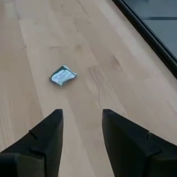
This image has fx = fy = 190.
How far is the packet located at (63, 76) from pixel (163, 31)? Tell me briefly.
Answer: About 230.3 centimeters.
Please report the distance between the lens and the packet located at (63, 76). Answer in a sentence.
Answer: The packet located at (63, 76) sits about 33.5 centimeters away.
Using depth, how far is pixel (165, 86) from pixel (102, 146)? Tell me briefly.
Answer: Straight line: 20.1 centimeters.
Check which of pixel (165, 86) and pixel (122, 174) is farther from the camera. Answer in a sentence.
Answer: Pixel (165, 86) is further.
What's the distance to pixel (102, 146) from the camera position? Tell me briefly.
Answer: Close to 27.8 centimeters.
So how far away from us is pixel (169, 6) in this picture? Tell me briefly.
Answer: Looks like 279.4 centimeters.
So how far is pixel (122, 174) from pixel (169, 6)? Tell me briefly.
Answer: Roughly 318.7 centimeters.
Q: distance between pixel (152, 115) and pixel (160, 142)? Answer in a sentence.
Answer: The distance is about 28.6 centimeters.
